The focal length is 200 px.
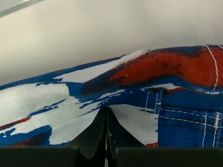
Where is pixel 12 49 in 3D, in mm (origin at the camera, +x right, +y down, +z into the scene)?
(-86, -30, 168)

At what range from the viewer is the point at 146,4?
150 millimetres

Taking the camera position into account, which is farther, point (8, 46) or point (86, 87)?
point (8, 46)

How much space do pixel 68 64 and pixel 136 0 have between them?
0.241 ft

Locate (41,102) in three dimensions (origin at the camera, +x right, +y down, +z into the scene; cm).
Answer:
(-4.6, 1.2, 12.7)

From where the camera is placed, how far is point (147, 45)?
0.492 feet

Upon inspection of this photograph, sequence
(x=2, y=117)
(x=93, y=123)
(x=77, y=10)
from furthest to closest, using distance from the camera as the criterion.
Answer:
(x=77, y=10), (x=2, y=117), (x=93, y=123)

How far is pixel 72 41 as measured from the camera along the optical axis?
0.523ft

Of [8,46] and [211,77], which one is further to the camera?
[8,46]

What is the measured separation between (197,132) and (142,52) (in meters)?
0.065

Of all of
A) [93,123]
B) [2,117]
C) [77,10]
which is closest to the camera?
[93,123]

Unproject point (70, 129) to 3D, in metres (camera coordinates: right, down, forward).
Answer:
(-0.029, 0.033, 0.139)

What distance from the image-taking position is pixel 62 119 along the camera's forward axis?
13.6 cm

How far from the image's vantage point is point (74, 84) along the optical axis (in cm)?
11.9

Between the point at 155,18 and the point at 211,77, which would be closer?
the point at 211,77

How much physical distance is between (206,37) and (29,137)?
5.84 inches

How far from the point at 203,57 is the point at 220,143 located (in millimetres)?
61

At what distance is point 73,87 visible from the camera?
118mm

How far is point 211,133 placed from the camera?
0.426ft

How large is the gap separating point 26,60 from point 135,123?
106 mm

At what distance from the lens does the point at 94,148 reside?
75 millimetres

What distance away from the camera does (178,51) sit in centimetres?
11.8

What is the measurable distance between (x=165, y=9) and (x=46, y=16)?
9.6cm
